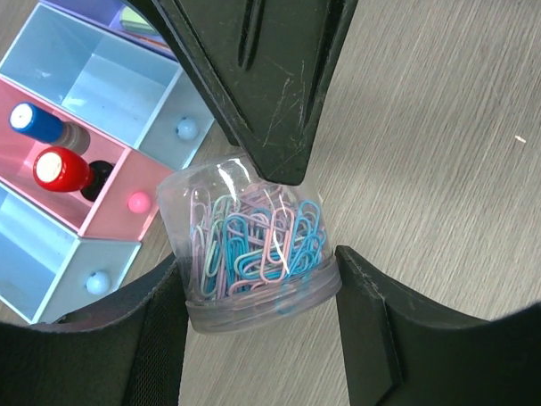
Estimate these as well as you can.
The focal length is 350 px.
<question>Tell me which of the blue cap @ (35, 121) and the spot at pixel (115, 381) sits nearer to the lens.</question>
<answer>the spot at pixel (115, 381)</answer>
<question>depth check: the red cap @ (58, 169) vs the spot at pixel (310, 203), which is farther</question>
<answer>the red cap @ (58, 169)</answer>
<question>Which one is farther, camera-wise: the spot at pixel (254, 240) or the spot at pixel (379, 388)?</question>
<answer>the spot at pixel (254, 240)</answer>
